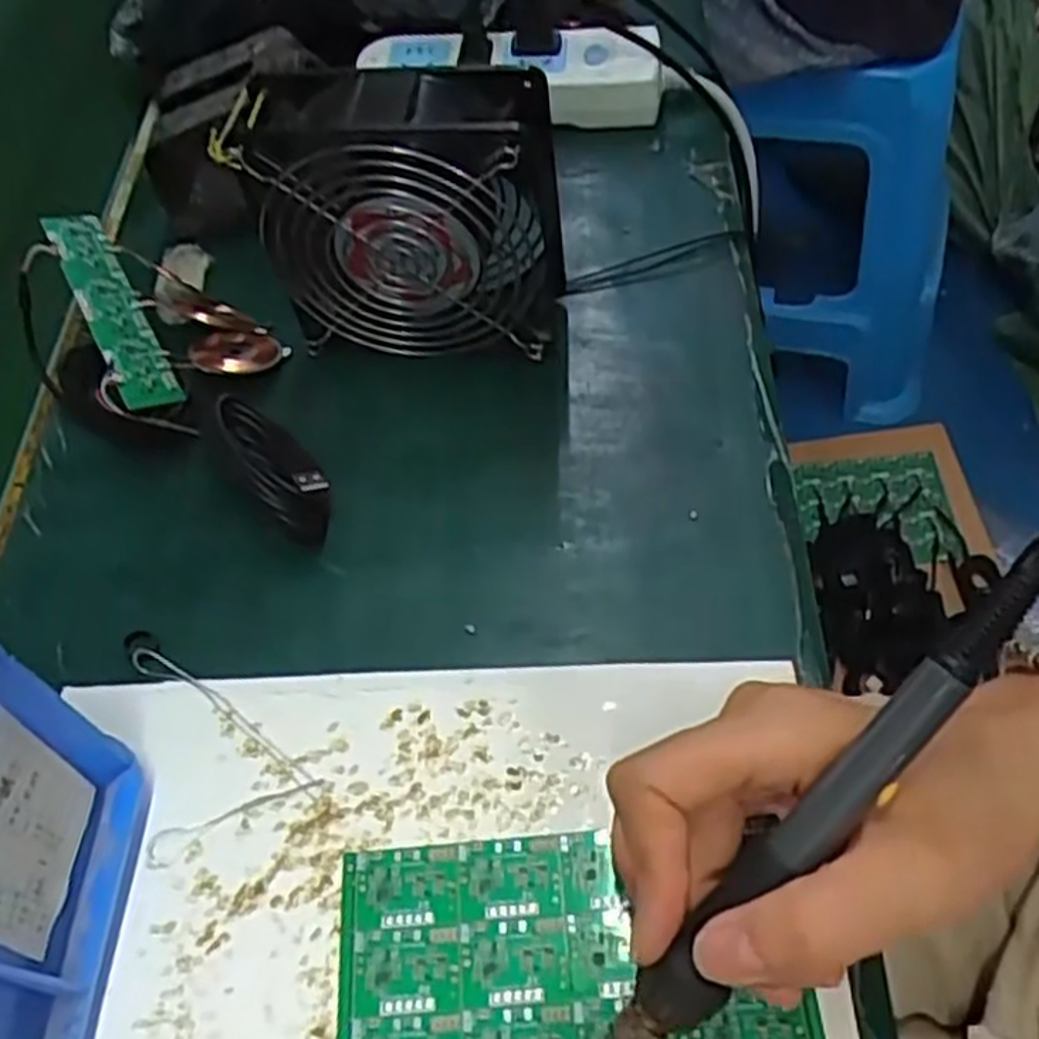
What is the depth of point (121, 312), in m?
0.415
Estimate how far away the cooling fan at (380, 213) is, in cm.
39.4
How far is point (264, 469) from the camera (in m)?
0.381
